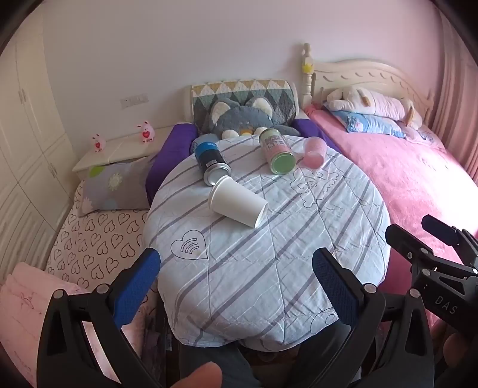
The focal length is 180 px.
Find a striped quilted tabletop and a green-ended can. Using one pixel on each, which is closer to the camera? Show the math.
Striped quilted tabletop: at (269, 269), depth: about 26.7 cm
Green-ended can: at (276, 151), depth: about 40.2 cm
Depths: 26.7 < 40.2
Closer to the camera: striped quilted tabletop
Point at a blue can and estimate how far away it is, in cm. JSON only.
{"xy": [211, 161], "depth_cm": 38.8}
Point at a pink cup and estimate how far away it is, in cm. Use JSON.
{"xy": [314, 152], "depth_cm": 41.4}
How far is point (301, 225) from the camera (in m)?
0.322
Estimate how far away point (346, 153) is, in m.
0.768
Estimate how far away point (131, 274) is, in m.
0.078
